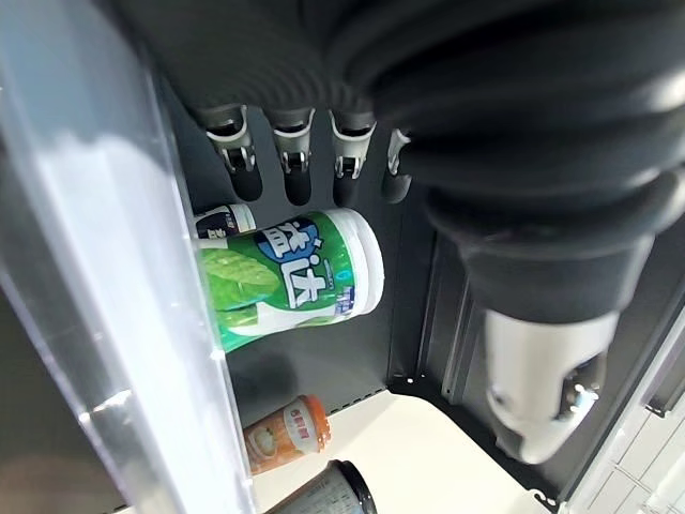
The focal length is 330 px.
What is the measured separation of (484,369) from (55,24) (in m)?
0.532

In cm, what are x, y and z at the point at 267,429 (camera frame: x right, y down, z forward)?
(-9.7, 17.9, 39.1)

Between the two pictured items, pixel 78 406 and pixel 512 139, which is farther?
pixel 78 406

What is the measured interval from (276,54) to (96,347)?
0.228 ft

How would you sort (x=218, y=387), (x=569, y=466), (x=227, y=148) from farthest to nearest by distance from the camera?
(x=569, y=466) > (x=227, y=148) > (x=218, y=387)

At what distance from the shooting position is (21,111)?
0.158 ft

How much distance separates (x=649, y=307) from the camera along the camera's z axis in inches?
12.49

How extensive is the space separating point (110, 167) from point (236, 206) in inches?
10.27

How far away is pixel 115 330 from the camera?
68mm

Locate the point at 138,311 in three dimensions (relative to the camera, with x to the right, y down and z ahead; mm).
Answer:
(-46, 8, 73)

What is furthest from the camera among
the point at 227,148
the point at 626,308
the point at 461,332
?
the point at 461,332

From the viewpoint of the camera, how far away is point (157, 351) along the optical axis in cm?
8.0

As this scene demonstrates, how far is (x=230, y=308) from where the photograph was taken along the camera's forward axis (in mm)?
114

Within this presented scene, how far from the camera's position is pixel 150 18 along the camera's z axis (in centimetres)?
6.5

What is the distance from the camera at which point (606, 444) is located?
0.364 metres

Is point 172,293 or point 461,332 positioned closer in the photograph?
point 172,293

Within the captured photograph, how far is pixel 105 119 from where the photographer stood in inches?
2.56

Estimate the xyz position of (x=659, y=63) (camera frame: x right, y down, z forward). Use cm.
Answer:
(3.4, -2.4, 3.7)

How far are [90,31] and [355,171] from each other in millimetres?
127

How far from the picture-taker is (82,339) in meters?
0.070

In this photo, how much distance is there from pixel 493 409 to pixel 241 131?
0.140m

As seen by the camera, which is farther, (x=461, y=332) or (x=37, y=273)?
(x=461, y=332)
